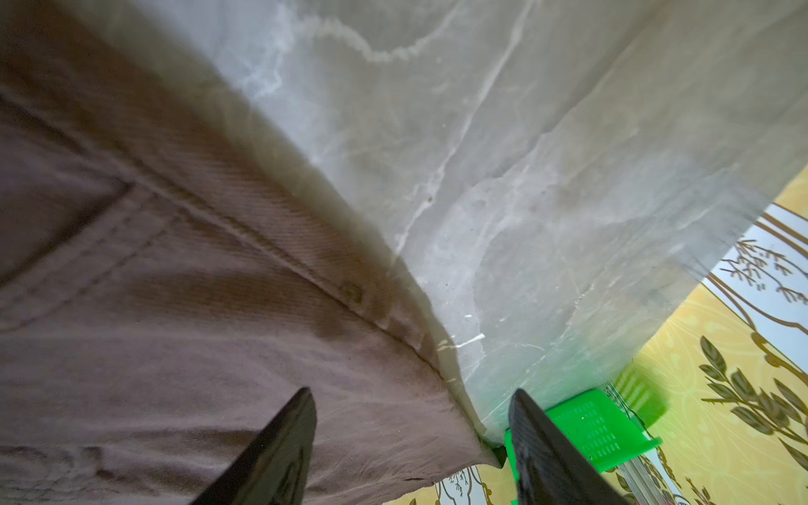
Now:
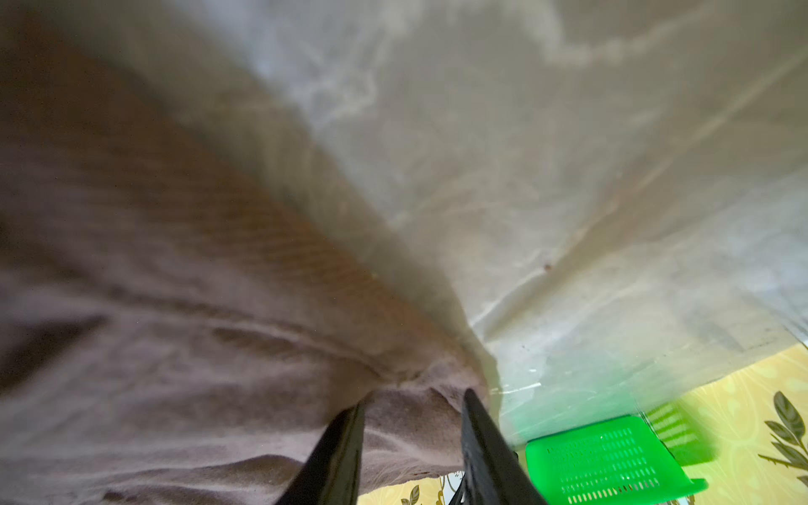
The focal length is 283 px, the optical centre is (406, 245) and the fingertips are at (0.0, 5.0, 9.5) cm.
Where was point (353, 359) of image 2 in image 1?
[295, 272]
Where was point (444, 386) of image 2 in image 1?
[393, 321]
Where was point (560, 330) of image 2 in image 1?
[469, 265]
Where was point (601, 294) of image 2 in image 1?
[485, 227]
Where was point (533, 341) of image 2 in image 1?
[453, 279]
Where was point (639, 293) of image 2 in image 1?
[515, 226]
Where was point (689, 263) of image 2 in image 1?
[537, 196]
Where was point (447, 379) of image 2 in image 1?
[391, 313]
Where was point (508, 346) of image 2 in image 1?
[434, 283]
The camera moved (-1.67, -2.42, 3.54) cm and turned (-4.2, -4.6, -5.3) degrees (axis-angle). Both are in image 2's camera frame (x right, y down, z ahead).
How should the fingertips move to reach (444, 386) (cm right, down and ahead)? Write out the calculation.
Match in image 1: (393, 321)
Lens distortion: small
With the camera's turn undone = (393, 321) rotated by (4.2, 4.6, 5.3) degrees = (410, 299)
Shift in y = 299 − 386 = -87 px
Pixels from centre = 299 − 245 = 54 px
Depth = (focal length × move down − pixels from centre × move ahead) ÷ shift = (283 × (-2.42) − 54 × 3.54) ÷ (-87) = (-684.86 − 191.16) ÷ (-87) = -876.02 ÷ (-87) = 10.1 cm
Right of the camera ≈ 1.4 cm
Down from the camera ≈ 4.7 cm
Offset = (right, down, depth) − fingertips = (1.4, 4.7, 10.1) − (0.0, 5.0, 9.5) = (1.4, -0.3, 0.6) cm
Between the fingers? maybe
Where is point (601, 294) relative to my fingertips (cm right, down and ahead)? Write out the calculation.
Match in image 1: (485, 227)
Lens distortion: small
With the camera's turn undone = (485, 227) rotated by (4.2, 4.6, 5.3) degrees = (513, 214)
Shift in x = 513 − 601 = -88 px
Pixels from centre = 513 − 406 = 107 px
Depth = (focal length × move right − pixels from centre × move ahead) ÷ shift = (283 × (-1.67) − 107 × 3.54) ÷ (-88) = (-472.61 − 378.78) ÷ (-88) = -851.39 ÷ (-88) = 9.7 cm
Right of the camera = (x − centre x) × depth ÷ focal length = (601 − 406) × 9.7 ÷ 283 = 6.7 cm
Down from the camera = (y − centre y) × depth ÷ focal length = (294 − 245) × 9.7 ÷ 283 = 1.7 cm
Offset = (right, down, depth) − fingertips = (6.7, 1.7, 9.7) − (0.0, 5.0, 9.5) = (6.7, -3.3, 0.2) cm
Between the fingers? no
